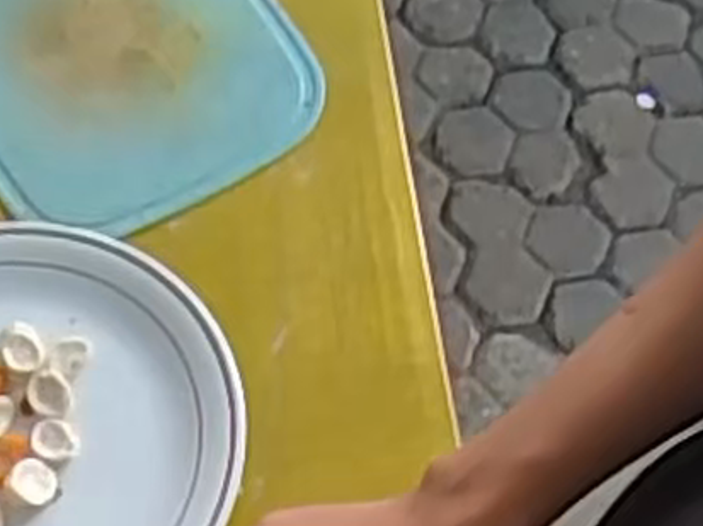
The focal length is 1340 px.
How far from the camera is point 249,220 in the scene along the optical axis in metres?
0.69

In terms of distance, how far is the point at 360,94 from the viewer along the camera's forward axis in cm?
72.6

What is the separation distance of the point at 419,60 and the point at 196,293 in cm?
120.6

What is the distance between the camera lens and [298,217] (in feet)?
2.25

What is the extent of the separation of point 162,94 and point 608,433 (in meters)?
0.37

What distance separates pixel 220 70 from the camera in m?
0.74

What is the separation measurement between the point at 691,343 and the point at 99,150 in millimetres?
360

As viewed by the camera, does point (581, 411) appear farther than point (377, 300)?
No

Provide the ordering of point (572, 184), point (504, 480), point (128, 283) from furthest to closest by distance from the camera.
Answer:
point (572, 184), point (128, 283), point (504, 480)

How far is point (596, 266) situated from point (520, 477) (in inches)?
48.13

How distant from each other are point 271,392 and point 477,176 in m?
1.10

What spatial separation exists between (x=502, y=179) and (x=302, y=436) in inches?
43.65

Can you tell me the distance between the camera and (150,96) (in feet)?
2.41

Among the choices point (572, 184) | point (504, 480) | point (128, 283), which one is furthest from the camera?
point (572, 184)

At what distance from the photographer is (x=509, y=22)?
1856mm

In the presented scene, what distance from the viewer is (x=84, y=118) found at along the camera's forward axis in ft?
2.38

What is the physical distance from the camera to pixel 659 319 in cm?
46.1

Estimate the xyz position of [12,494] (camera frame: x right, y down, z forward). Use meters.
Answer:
(-0.151, 0.104, 0.594)

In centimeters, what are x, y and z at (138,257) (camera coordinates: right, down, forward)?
(-10.5, -0.2, 65.8)

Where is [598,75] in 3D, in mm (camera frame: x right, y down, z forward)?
(333, -252, 1818)

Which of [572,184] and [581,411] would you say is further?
[572,184]

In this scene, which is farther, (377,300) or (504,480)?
(377,300)

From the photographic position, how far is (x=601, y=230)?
166.6cm
